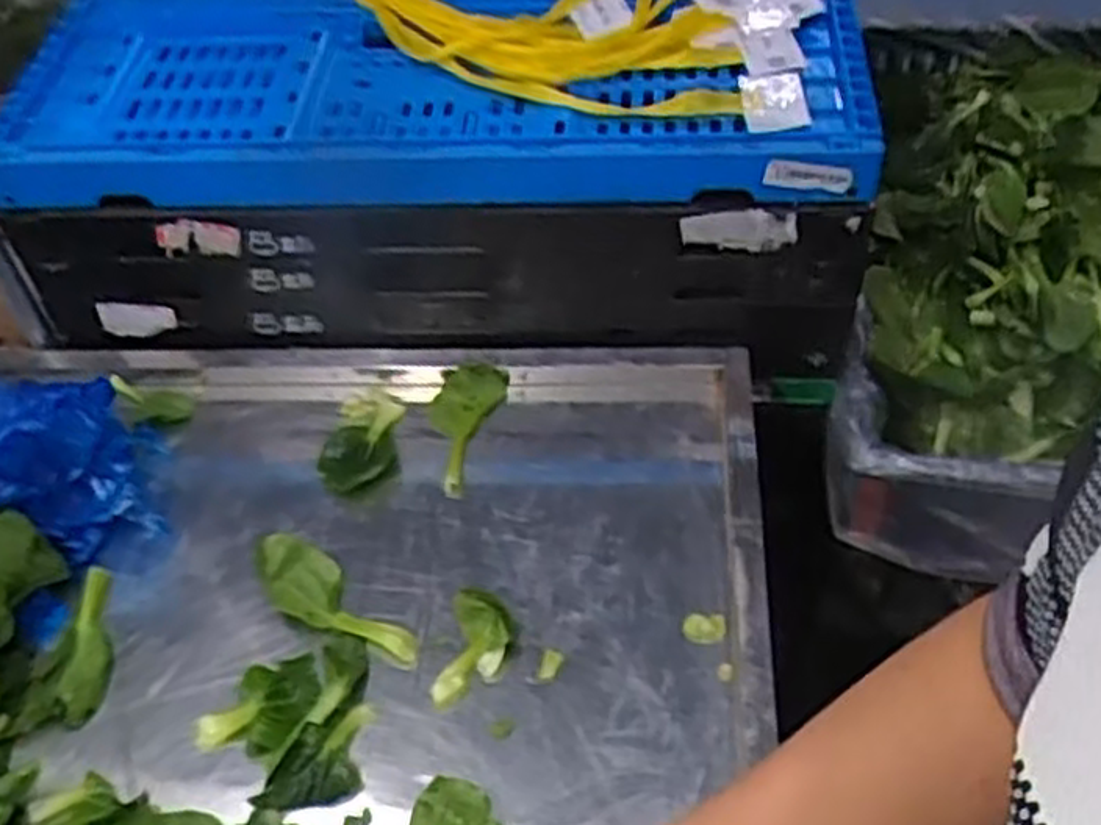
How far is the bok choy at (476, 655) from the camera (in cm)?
64.3
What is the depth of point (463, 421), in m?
0.751
